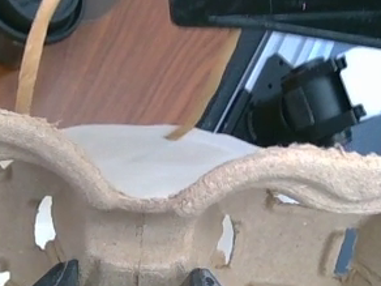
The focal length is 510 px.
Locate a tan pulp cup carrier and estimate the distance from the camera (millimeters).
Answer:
(128, 223), 136 millimeters

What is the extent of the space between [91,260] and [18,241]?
0.039 m

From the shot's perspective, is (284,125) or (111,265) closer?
(111,265)

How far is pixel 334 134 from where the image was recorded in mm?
503

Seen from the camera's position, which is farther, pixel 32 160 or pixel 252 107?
pixel 252 107

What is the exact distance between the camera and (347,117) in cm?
48.9

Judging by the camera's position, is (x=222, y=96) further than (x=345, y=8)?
Yes

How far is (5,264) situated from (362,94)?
39.5cm

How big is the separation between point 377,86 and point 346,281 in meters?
0.335

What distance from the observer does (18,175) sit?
15.2cm

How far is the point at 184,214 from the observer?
0.131 meters

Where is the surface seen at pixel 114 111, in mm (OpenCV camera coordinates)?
(-79, -32, 524)

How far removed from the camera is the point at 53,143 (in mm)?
126

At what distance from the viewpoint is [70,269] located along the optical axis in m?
0.129

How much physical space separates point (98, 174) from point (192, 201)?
25 millimetres

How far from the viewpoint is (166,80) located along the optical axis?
570 mm

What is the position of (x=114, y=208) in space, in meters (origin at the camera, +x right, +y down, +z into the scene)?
(-0.020, 0.017, 0.132)

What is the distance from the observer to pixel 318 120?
505 mm
